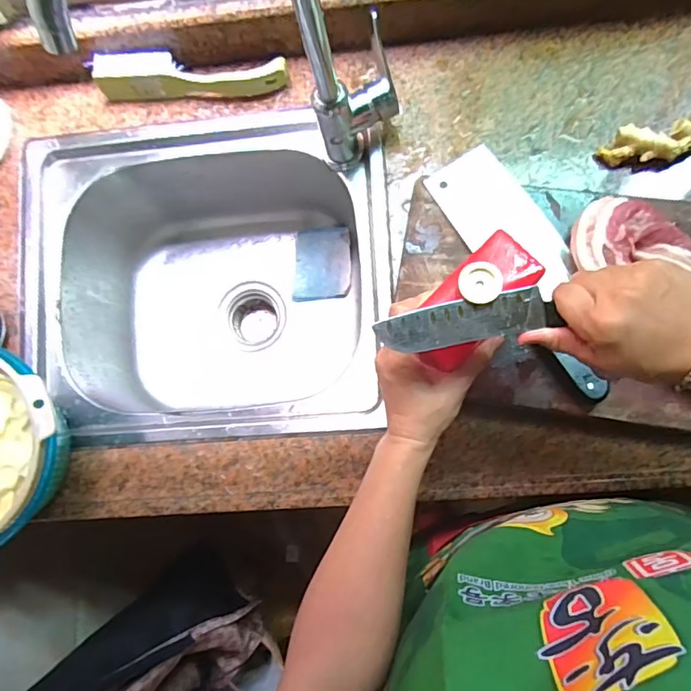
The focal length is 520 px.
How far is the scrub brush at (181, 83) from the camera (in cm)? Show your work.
Edges: (91, 77), (288, 72)
Real size across the line of sight ≈ 23.3 cm
Size in pixels = √((288 − 91)² + (77 − 72)²) = 197 px
Distance = focal length × real size ÷ size in pixels = 520 × 23.3 ÷ 197 = 61.5 cm
